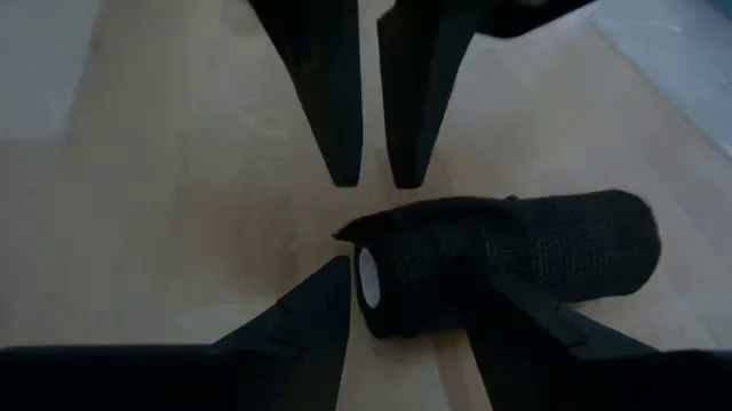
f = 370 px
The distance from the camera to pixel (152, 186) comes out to 14 cm.
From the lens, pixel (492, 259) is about 11 cm away.
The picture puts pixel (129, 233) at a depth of 13 cm.
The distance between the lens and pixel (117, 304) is 12 cm.
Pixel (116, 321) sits 11 cm from the camera.
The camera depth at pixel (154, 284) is 12 cm.
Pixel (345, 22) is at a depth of 10 cm.
